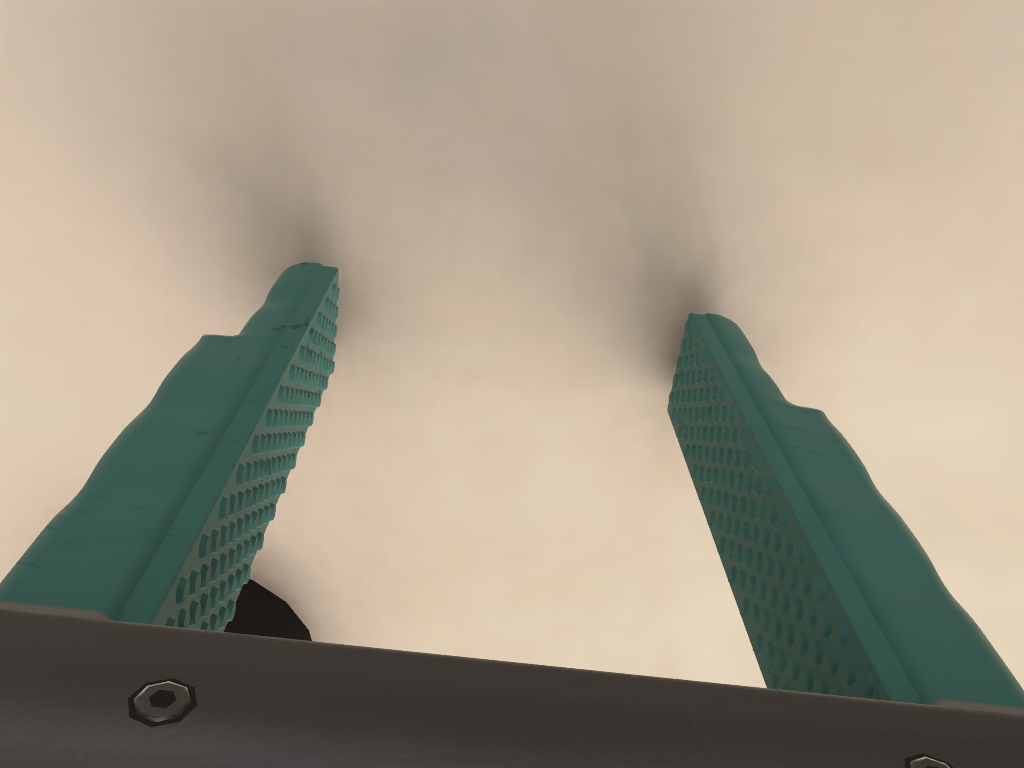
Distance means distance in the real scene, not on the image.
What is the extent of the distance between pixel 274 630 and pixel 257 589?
1.2cm

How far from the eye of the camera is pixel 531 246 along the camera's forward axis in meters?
0.21

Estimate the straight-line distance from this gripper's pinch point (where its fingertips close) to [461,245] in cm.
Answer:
2.3

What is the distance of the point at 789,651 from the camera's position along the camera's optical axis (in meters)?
0.13

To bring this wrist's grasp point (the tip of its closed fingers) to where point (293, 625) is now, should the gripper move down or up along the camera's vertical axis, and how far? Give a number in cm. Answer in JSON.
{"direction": "down", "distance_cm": 7.1}

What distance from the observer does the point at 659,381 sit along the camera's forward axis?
22.2 cm

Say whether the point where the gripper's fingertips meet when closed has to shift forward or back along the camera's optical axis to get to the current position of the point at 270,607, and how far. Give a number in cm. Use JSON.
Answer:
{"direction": "forward", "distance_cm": 3.3}

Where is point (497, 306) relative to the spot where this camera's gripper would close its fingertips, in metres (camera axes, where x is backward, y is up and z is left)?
(-0.006, 0.008, 0.002)

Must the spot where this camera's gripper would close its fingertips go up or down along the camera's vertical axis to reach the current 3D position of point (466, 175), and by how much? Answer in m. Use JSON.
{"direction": "up", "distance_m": 0.035}

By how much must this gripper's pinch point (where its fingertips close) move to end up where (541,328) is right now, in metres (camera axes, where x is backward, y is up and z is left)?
(-0.008, 0.003, -0.007)

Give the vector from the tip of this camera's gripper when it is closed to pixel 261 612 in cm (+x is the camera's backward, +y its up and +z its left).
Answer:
(-2.9, -6.6, 6.1)

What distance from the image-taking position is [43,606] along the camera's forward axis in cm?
9.1

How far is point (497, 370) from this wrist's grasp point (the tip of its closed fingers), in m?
0.01

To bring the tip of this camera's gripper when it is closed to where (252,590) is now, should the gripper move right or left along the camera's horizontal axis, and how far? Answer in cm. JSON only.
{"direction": "left", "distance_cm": 6.5}

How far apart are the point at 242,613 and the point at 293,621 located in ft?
0.06

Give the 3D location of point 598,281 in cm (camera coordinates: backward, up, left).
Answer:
(-21.1, 2.3, -1.9)

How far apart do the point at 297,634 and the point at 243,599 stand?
1.8 cm

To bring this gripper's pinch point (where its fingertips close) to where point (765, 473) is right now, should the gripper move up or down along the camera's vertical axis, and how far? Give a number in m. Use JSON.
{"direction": "down", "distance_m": 0.023}

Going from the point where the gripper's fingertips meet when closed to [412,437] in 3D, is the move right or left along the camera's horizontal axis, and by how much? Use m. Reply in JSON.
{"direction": "left", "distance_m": 0.023}

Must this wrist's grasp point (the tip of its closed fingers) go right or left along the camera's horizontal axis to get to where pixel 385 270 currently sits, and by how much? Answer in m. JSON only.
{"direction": "left", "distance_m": 0.027}
